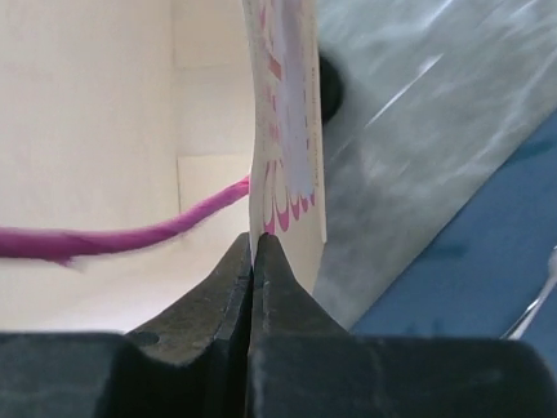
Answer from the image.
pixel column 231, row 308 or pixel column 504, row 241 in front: Pixel column 231, row 308
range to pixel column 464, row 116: 46.6 cm
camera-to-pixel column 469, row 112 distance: 46.6 cm
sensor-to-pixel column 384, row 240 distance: 47.2 cm
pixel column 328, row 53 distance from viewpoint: 49.8 cm
